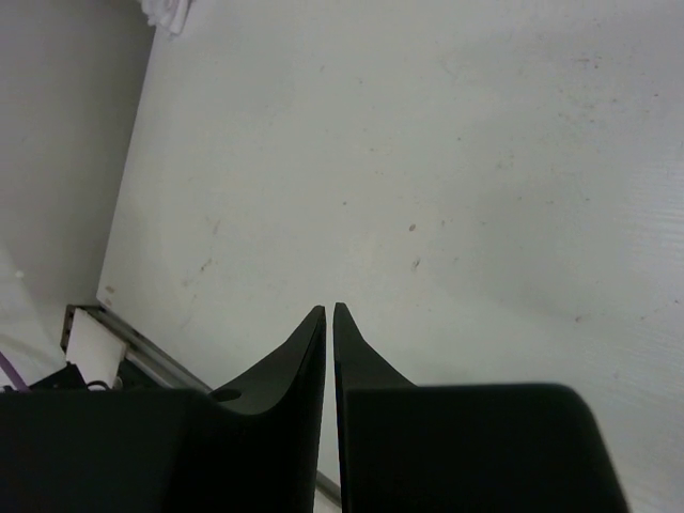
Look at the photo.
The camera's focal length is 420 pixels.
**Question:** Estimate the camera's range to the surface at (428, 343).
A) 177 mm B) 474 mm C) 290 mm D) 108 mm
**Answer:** C) 290 mm

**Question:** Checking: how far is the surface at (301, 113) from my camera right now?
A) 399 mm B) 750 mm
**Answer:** A) 399 mm

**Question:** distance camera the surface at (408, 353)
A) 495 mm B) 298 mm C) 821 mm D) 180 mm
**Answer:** B) 298 mm

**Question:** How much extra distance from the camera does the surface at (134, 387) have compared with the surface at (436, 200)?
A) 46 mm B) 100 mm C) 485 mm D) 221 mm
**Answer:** D) 221 mm

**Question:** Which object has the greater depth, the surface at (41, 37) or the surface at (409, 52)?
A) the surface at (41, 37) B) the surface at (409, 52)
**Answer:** A) the surface at (41, 37)

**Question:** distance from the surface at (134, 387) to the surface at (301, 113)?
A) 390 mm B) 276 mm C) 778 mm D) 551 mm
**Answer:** A) 390 mm

